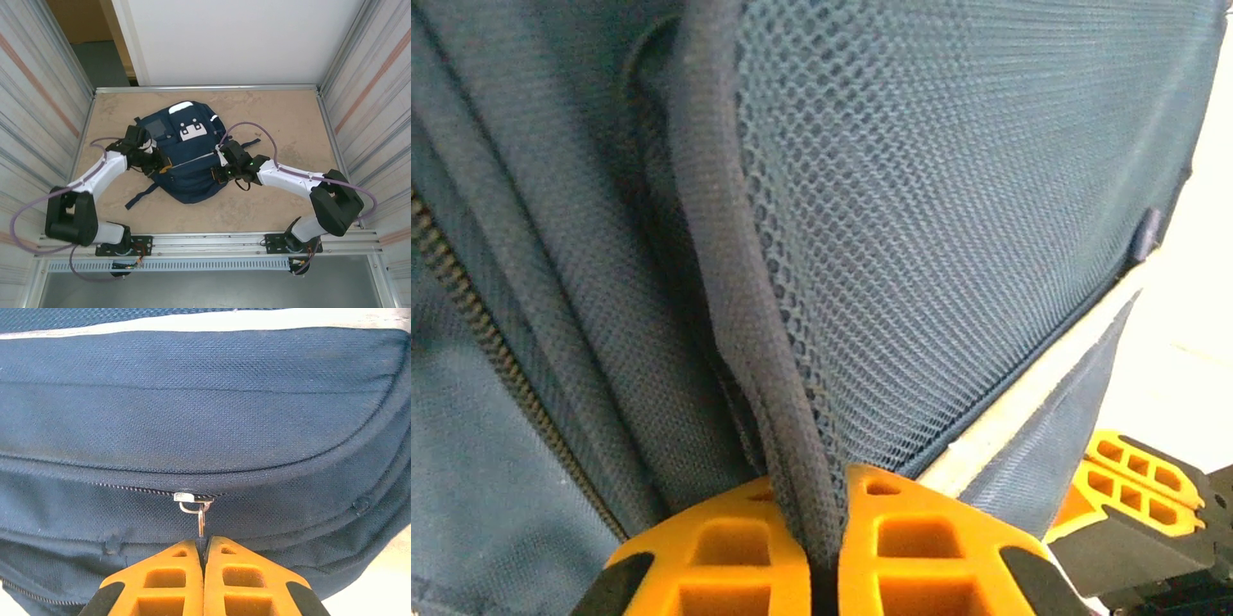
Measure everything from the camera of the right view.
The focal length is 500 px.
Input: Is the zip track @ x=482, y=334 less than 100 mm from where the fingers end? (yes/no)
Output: yes
